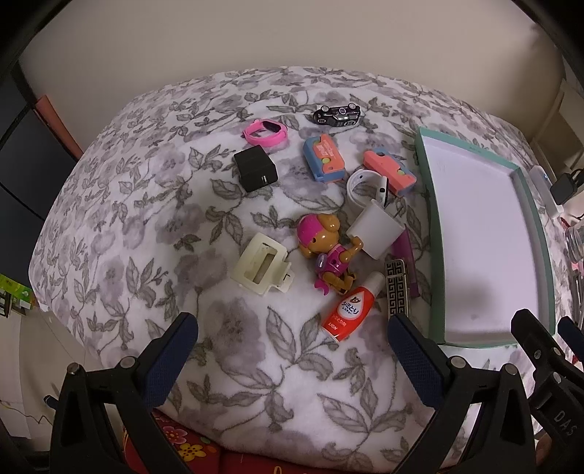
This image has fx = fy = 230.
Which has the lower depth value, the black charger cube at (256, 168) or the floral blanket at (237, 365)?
floral blanket
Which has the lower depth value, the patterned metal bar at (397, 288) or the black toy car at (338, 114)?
patterned metal bar
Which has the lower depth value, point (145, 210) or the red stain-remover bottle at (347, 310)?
red stain-remover bottle at (347, 310)
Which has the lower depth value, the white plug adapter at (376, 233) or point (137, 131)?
white plug adapter at (376, 233)
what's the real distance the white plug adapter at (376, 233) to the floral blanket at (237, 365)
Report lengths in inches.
7.1
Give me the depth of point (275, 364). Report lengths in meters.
0.189
